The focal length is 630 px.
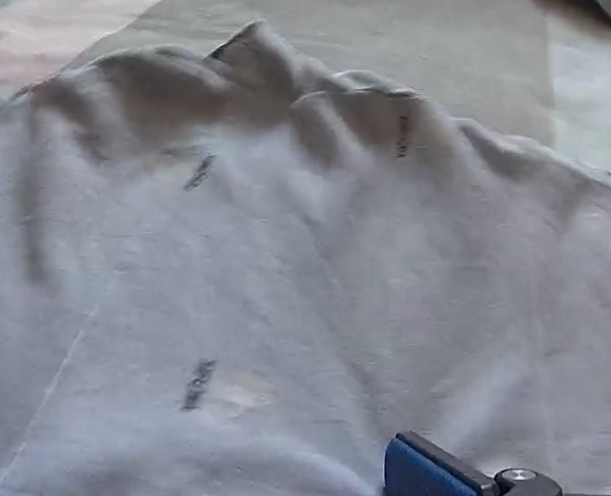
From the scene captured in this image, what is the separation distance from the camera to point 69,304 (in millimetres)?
177

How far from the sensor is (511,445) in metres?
0.158

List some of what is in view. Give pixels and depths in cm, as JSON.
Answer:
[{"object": "trousers", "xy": [209, 234], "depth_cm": 20.5}]

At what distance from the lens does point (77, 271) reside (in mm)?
186

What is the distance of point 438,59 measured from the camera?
33.2 cm

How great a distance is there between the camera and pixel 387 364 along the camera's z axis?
6.87 inches

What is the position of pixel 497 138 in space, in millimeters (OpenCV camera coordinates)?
(80, -45, 247)

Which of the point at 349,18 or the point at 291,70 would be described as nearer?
the point at 291,70

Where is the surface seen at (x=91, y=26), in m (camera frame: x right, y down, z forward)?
(-0.122, -0.134, 0.340)

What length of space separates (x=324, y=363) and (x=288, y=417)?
20 millimetres

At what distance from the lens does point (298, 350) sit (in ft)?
0.573

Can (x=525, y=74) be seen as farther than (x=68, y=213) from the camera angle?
Yes

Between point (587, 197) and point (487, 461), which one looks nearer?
point (487, 461)

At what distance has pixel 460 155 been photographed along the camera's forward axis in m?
0.238

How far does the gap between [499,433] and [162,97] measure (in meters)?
0.182

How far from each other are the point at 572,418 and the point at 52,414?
0.145 metres

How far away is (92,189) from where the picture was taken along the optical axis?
0.707 ft

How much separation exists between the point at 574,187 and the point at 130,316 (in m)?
0.177
